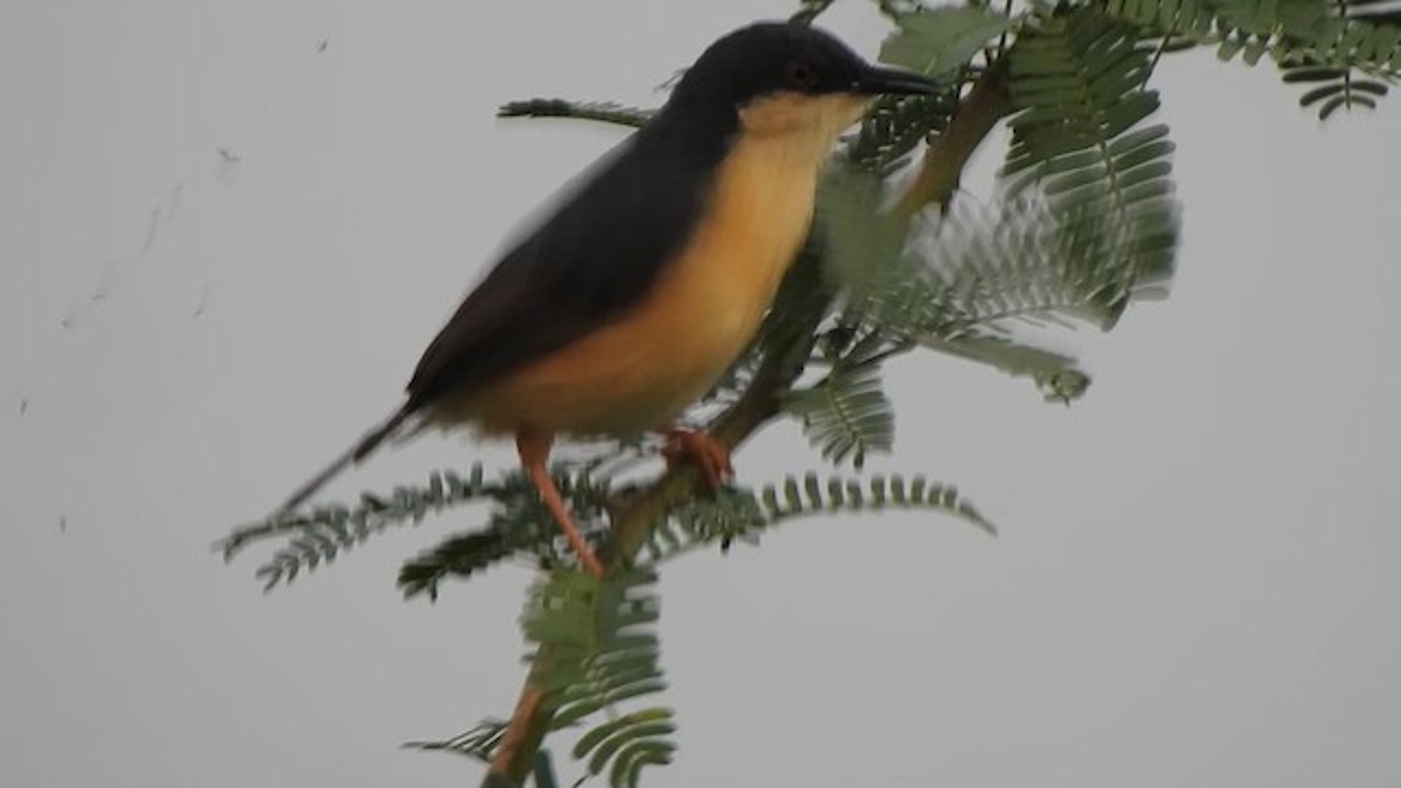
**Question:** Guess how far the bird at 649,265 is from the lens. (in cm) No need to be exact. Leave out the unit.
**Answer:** 39

